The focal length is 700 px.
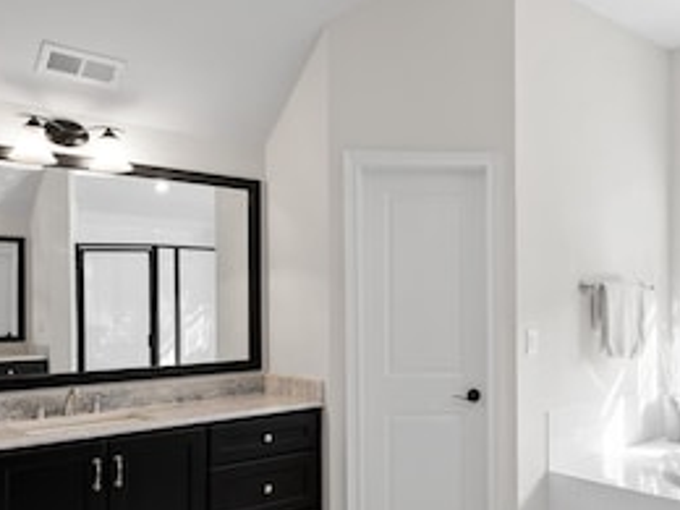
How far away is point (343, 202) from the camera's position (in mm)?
3401

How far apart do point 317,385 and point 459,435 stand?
723 mm

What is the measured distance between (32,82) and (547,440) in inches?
109

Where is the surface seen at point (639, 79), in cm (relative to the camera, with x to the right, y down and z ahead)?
(177, -105, 390)

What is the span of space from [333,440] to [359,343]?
18.7 inches

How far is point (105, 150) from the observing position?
3661mm

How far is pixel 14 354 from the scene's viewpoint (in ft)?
11.0

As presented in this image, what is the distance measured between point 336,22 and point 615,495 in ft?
8.42

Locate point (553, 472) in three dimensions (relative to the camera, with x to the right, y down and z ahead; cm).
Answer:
(105, 108, 325)

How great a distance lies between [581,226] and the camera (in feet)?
11.5

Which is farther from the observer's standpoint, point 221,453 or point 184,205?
point 184,205

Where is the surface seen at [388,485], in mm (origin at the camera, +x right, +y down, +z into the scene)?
(252, 1109, 3350)

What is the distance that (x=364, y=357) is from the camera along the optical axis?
11.1ft

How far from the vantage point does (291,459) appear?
337cm

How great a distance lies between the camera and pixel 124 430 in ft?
9.93

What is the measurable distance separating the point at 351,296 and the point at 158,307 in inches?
37.5

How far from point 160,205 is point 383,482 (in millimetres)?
1717

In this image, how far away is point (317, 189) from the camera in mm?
3519

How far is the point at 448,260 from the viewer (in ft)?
11.1
